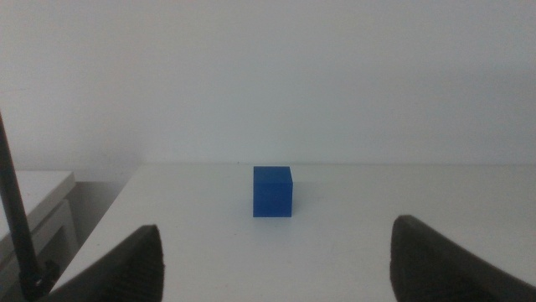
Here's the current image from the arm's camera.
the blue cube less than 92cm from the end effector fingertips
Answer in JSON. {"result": true}
